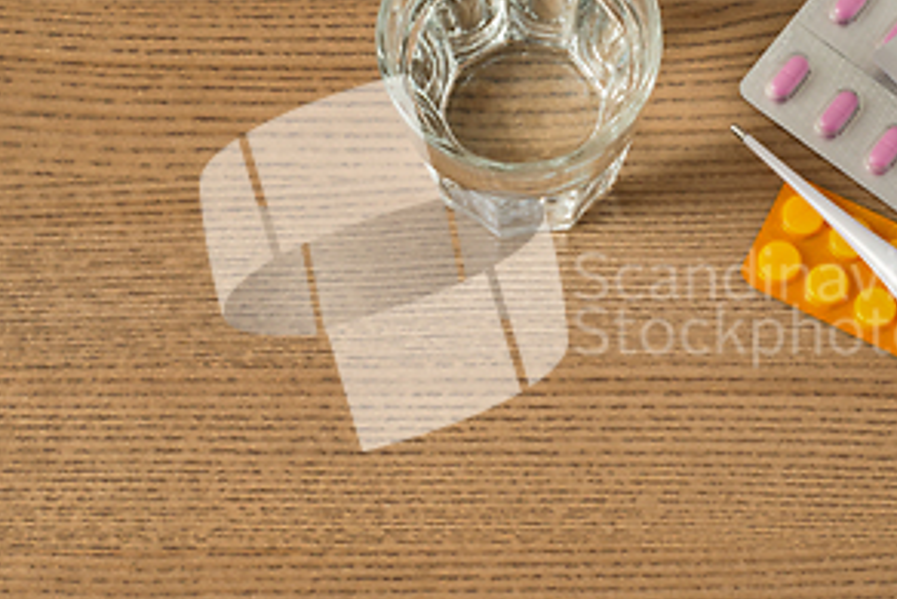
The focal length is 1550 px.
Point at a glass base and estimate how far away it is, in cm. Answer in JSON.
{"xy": [529, 207], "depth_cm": 48.9}
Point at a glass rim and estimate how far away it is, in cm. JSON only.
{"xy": [403, 23], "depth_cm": 47.2}
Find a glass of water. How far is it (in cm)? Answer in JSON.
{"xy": [520, 62], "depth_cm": 50.4}
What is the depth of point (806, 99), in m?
0.50
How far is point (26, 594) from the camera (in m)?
0.48
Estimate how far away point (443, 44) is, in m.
0.50
